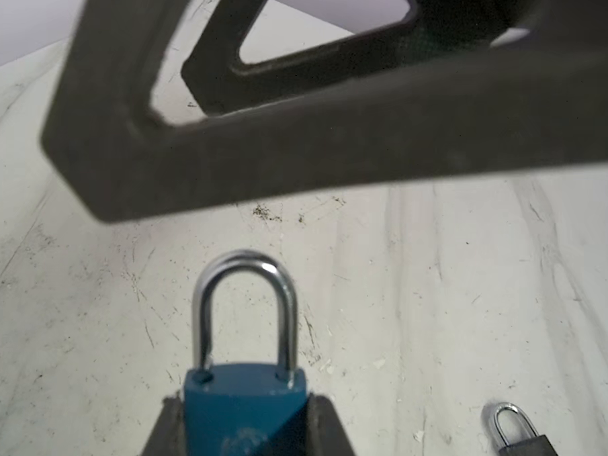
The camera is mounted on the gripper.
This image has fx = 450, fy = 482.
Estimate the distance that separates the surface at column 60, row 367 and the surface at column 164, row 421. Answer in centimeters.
26.3

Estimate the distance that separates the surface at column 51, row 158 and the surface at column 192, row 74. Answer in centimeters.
7.2

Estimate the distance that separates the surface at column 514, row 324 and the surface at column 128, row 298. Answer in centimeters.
29.7

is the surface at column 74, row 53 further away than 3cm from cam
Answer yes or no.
Yes

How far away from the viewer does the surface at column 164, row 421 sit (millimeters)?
88

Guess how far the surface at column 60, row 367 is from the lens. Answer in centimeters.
30.3

